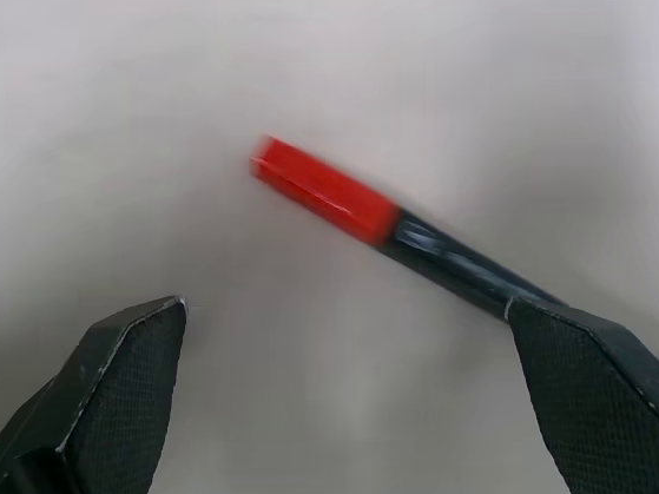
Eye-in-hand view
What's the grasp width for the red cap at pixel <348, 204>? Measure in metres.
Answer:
0.012m
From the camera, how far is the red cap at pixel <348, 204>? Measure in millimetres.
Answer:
Roughly 122mm from the viewpoint.
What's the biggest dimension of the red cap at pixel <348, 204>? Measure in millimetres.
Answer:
It measures roughly 40mm.
